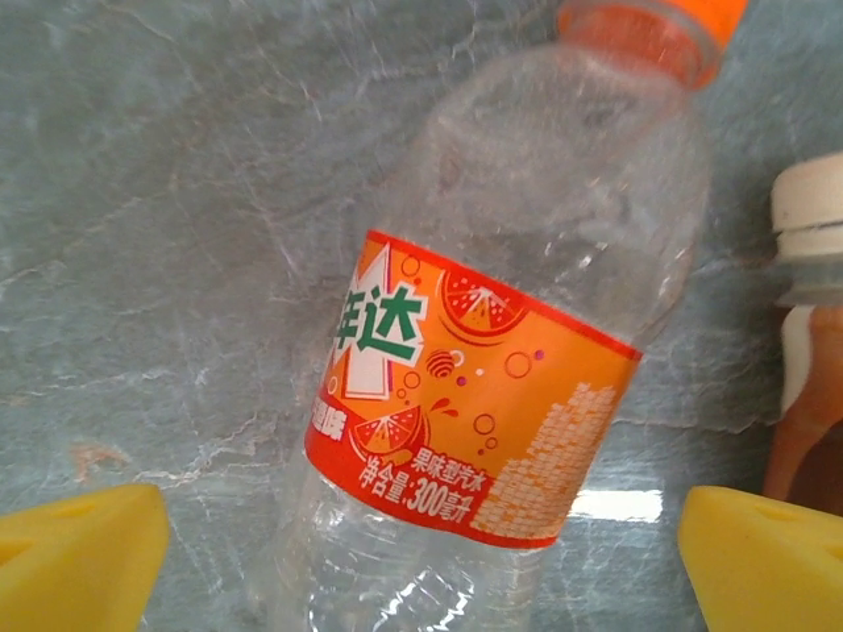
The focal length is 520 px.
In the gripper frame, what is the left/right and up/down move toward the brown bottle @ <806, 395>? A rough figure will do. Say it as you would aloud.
right by three inches, up by zero inches
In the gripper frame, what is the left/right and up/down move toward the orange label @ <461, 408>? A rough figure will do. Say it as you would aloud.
right by zero inches, up by one inch
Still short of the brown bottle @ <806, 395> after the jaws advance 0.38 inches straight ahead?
yes
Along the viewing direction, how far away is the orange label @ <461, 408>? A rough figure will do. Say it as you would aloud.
three inches
